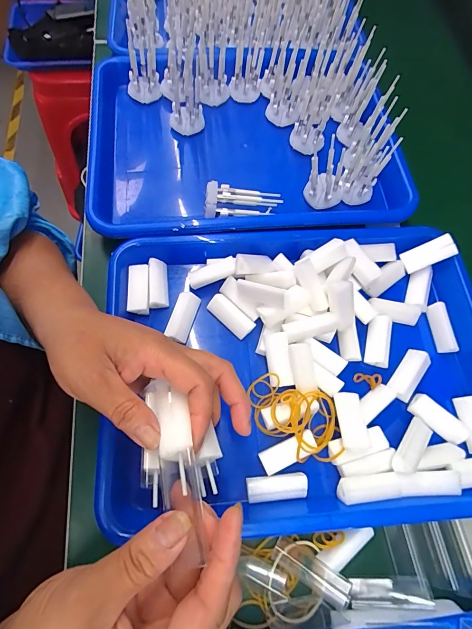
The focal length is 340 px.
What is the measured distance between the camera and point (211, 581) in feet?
0.521

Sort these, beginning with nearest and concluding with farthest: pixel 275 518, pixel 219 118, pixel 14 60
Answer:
pixel 275 518 < pixel 219 118 < pixel 14 60

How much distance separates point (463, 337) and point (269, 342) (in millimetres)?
192

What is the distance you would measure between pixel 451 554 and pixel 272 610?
143 mm

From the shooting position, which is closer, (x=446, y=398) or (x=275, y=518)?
(x=275, y=518)

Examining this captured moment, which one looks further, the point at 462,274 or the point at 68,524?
the point at 462,274

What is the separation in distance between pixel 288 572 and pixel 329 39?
1.918 feet

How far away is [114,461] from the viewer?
0.260 m

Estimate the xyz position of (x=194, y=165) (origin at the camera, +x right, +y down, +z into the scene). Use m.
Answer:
(-0.048, -0.172, 0.390)

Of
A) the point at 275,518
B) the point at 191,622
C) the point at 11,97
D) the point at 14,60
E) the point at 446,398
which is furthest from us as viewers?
the point at 11,97

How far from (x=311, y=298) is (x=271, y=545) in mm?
200

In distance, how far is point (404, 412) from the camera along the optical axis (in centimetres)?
30.5

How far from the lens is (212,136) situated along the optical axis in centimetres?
39.9

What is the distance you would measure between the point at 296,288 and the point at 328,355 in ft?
0.215

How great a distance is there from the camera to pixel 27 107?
133.8 centimetres

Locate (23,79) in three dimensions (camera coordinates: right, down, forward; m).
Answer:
(-0.845, -0.941, 1.322)

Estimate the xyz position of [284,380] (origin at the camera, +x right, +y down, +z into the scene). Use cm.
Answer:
(4.1, 5.5, 29.4)

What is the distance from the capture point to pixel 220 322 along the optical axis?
1.058ft

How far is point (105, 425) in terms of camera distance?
26.4 cm

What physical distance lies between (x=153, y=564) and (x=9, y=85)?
5.779 ft

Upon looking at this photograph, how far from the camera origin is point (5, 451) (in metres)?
0.239

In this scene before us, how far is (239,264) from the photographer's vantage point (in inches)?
12.06
